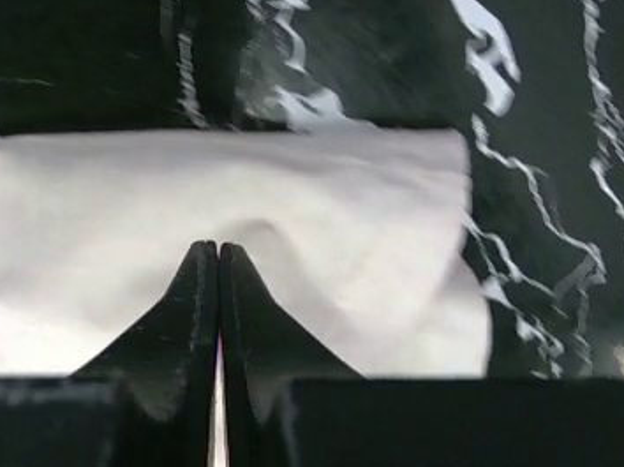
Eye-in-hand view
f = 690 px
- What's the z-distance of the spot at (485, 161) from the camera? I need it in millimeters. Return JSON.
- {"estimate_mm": 223}
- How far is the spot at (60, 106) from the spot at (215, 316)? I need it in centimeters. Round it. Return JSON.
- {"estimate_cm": 11}
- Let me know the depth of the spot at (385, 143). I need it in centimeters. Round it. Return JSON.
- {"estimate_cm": 20}
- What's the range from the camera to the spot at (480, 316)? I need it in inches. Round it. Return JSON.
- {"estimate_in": 9}
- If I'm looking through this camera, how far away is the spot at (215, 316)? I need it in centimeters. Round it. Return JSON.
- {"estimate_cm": 10}
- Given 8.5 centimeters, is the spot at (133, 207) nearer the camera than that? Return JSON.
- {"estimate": false}
